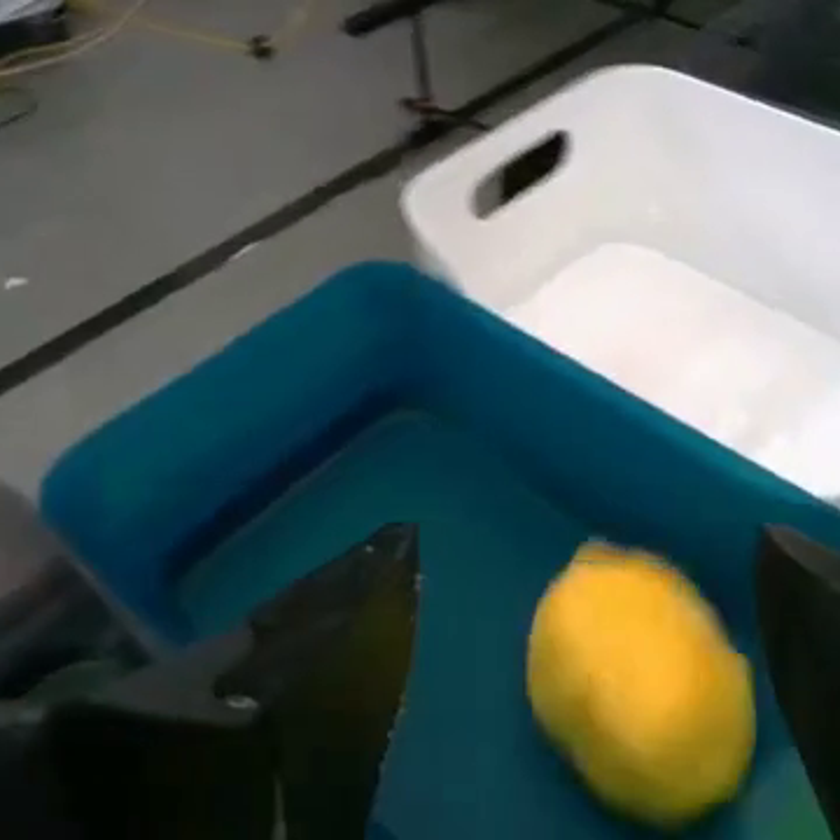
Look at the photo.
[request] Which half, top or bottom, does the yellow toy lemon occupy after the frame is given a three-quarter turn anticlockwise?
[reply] bottom
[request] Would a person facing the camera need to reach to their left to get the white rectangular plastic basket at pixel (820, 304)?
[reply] yes
